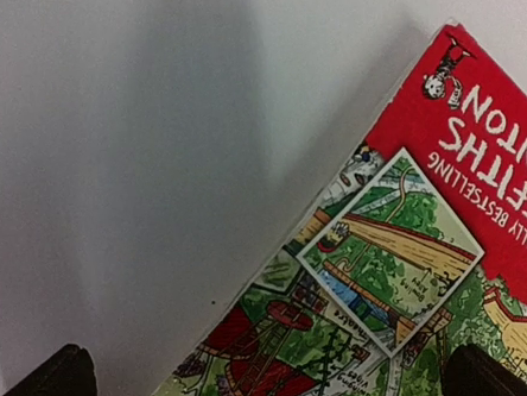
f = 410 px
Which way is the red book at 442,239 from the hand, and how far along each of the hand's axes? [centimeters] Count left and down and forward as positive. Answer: [-3.9, -2.8, +1.8]
